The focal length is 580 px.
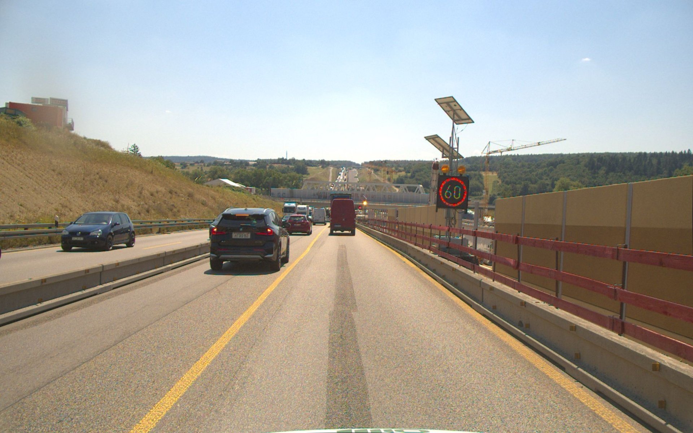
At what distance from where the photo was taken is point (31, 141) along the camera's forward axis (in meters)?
47.6

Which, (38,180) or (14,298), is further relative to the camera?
(38,180)

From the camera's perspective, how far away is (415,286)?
494 inches

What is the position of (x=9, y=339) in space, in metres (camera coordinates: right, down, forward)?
(-4.08, 1.43, 6.94)

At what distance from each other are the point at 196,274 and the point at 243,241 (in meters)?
1.36

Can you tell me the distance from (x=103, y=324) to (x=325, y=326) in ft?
9.73

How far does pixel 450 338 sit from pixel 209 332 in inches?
119

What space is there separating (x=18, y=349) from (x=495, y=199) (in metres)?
28.2

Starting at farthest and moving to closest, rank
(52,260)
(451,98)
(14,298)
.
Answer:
(451,98), (52,260), (14,298)

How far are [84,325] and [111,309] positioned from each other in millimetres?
1196

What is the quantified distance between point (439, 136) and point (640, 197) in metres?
10.8

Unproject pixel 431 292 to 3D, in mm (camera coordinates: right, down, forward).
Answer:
(1570, 1502, 11514)

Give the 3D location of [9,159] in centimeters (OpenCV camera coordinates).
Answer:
(-2346, -350, 3994)

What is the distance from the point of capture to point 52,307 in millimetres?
8934

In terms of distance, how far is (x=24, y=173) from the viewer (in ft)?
129

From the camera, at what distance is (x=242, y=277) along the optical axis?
13906 millimetres

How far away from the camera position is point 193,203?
78.6 metres

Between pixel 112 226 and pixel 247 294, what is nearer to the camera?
pixel 247 294

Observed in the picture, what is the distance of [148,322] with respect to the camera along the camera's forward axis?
26.6ft

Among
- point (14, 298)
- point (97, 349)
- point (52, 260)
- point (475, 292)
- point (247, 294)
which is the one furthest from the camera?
point (52, 260)

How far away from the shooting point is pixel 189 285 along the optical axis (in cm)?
1207

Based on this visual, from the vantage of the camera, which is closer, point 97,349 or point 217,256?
point 97,349

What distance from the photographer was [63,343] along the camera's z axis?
664cm
